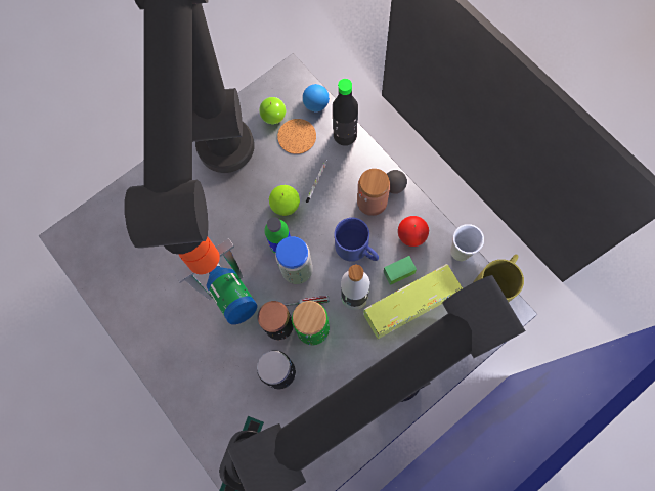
From this vantage point, how far off is the can at (275, 320)?
Answer: 128 cm
Does the camera see the point at (209, 10) from a shorter distance than the block at (399, 270)? Reply YES or NO.
Answer: NO
what is distance between the bottle at (345, 115) and the block at (399, 270)
Answer: 37 cm
Can you tell how far the bottle at (345, 115) is from the camera?
Answer: 138 cm
